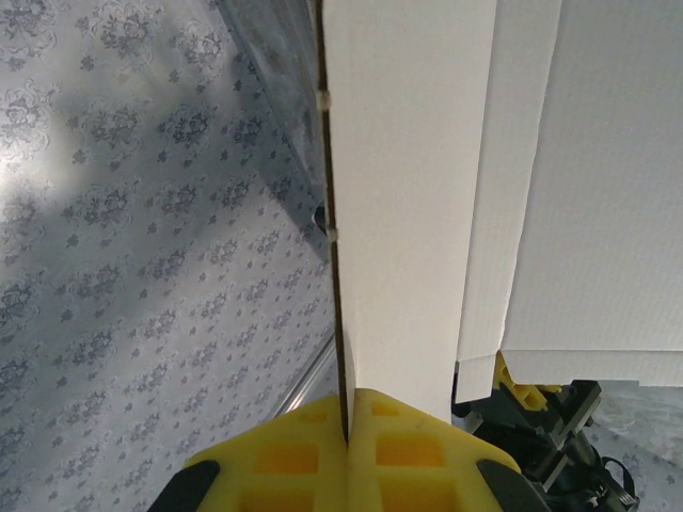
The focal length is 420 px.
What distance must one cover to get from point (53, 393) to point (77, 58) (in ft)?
1.193

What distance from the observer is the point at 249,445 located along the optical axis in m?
0.069

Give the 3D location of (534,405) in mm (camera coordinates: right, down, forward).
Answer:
(137, 107, 296)

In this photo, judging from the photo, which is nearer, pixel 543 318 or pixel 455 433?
pixel 455 433

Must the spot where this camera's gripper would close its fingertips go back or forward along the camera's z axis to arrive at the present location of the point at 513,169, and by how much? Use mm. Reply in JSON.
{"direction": "forward", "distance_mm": 82}

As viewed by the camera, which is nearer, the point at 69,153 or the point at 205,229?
the point at 69,153

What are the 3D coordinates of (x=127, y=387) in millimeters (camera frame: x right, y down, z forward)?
(-290, 177, 557)

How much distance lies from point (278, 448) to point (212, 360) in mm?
650

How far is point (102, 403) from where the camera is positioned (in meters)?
0.535

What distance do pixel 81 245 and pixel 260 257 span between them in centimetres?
27.5

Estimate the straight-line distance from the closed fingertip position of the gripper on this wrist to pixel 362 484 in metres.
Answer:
0.035

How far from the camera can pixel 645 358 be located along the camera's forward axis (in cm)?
22.7

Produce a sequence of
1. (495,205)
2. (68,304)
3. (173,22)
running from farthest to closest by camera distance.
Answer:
(68,304)
(173,22)
(495,205)

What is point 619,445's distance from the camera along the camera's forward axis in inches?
28.29

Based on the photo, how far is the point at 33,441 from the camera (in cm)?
47.8

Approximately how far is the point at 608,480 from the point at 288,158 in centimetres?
53.2

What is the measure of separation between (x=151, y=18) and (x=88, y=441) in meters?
0.513

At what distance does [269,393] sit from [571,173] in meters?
0.788

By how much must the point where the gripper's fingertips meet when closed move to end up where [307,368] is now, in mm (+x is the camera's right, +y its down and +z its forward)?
(-80, 215, 839)

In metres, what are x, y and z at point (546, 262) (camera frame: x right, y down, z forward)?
(0.099, 0.003, 0.201)

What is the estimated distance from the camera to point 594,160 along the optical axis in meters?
0.173

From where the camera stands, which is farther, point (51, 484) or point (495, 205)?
point (51, 484)

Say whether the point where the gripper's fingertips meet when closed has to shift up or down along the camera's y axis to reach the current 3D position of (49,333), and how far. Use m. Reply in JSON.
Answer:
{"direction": "down", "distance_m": 0.047}

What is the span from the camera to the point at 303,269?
2.562 ft

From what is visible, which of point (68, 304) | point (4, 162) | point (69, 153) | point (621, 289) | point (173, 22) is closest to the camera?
point (621, 289)

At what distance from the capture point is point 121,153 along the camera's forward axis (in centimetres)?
43.1

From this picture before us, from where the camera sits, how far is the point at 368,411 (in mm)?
82
